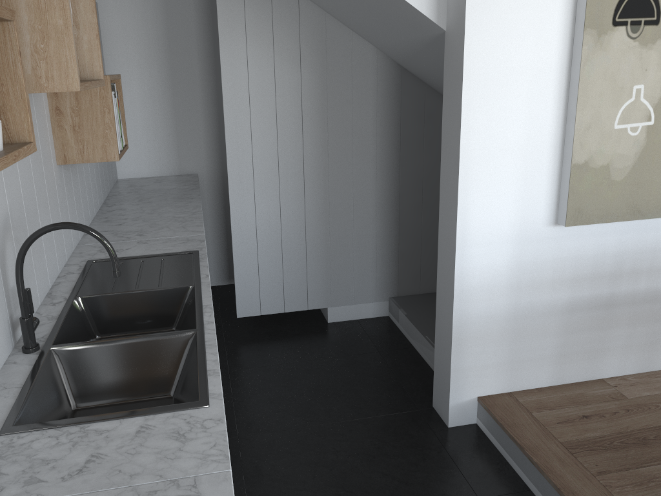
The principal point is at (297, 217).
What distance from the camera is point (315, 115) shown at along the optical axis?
337cm

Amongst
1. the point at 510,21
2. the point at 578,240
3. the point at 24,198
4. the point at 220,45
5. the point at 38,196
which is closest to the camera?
the point at 24,198

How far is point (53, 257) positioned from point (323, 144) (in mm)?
1775

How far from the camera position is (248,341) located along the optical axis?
3.51m

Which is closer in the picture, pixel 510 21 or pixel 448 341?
pixel 510 21

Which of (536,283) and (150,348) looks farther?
(536,283)

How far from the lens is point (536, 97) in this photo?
7.55 ft

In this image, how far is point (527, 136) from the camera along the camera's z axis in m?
2.34

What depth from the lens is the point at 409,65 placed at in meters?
3.27

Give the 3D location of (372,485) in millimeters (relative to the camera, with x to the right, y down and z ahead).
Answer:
(302, 1075, 2285)

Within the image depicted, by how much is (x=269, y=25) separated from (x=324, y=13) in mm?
321

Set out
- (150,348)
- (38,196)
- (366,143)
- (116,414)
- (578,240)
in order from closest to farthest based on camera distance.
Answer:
(116,414) → (150,348) → (38,196) → (578,240) → (366,143)

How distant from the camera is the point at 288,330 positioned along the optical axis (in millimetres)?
3637

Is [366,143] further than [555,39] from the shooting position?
Yes

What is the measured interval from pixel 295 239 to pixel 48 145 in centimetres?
170

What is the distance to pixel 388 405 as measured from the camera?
2.82m

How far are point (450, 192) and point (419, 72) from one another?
114 cm

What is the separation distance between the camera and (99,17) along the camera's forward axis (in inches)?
150

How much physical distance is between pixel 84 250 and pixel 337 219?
1.60 meters

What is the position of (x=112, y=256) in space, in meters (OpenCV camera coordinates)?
(-0.51, 0.11, 1.58)

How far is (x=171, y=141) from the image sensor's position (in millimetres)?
4099

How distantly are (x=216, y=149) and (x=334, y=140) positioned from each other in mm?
1104

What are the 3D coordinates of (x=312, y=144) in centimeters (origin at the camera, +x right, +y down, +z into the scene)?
(9, -44, 341)
